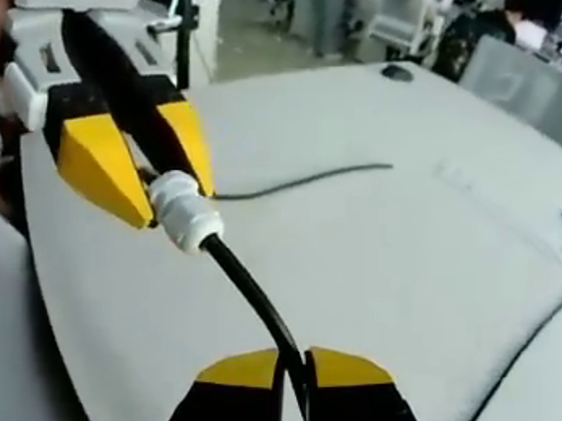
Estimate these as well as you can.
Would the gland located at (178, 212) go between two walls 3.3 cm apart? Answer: Yes.
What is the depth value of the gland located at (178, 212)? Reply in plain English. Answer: The distance from the camera to the gland located at (178, 212) is 0.107 m.
